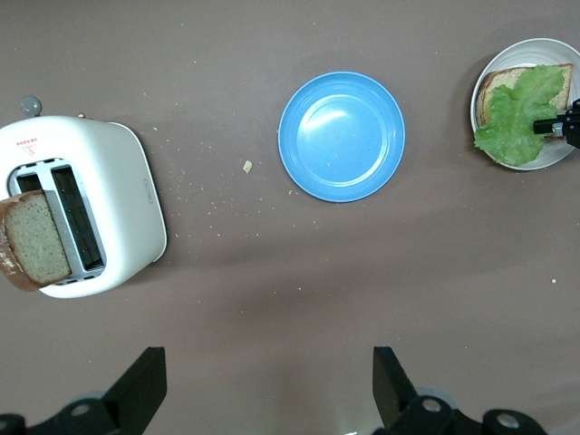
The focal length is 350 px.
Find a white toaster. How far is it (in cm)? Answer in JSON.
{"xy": [89, 167], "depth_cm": 40.9}
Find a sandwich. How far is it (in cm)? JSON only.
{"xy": [520, 95], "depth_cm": 52.0}
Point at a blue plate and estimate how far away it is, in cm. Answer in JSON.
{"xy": [341, 131], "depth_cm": 55.8}
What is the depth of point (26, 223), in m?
0.378
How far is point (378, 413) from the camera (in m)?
0.658
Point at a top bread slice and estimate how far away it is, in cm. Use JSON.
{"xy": [33, 257], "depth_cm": 37.7}
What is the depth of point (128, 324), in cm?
61.3
